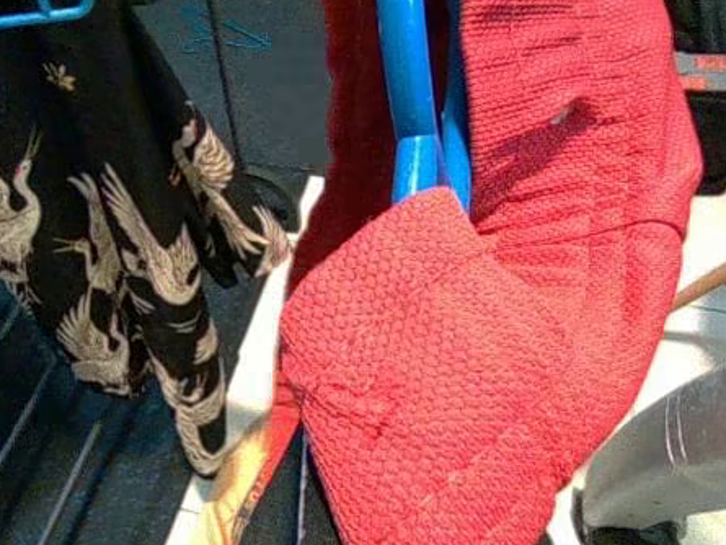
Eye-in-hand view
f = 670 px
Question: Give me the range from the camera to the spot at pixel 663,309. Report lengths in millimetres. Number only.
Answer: 114

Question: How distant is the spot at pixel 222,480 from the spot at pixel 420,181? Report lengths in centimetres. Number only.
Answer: 94.2

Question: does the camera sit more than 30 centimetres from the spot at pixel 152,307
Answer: yep

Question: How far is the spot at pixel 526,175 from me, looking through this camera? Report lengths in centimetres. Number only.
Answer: 11.4

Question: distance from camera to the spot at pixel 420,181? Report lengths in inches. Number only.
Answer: 3.7

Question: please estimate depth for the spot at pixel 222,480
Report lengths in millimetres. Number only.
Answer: 953

